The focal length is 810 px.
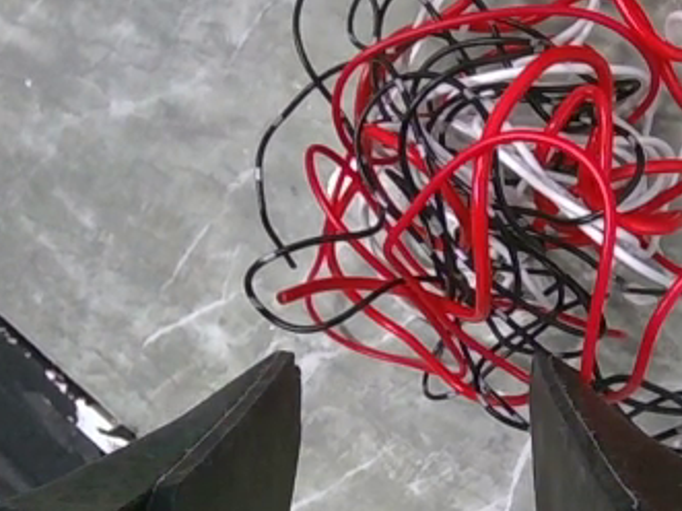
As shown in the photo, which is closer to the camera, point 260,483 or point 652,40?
point 260,483

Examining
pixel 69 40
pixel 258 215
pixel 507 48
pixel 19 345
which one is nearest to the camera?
pixel 507 48

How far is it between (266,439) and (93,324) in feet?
0.585

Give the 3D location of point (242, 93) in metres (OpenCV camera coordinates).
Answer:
(-0.029, -0.048, 0.247)

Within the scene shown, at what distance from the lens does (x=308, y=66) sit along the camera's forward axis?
0.232 metres

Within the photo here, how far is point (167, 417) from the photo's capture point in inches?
10.75

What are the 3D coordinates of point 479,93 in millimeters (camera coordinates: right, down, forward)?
(32, -38, 186)

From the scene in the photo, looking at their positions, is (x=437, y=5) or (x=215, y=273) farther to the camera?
(x=215, y=273)

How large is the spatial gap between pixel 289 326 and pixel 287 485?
0.107 meters

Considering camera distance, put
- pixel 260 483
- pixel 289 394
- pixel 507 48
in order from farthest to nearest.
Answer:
pixel 507 48 > pixel 289 394 > pixel 260 483

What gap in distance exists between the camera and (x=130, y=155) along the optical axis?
271 millimetres

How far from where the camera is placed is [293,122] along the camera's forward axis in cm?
23.9

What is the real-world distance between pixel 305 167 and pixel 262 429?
127mm

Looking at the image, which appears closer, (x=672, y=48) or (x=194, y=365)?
(x=672, y=48)

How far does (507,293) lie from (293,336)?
7.6 cm

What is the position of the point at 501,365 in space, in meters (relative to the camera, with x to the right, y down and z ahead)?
(0.041, 0.028, 0.203)

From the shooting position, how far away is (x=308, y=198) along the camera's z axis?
238 mm

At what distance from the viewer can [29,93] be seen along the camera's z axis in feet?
0.953

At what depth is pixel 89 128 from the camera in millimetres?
278

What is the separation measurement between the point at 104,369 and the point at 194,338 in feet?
0.137

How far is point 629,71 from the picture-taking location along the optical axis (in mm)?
186

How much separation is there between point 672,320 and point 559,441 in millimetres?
96

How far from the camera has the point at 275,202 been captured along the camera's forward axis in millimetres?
244
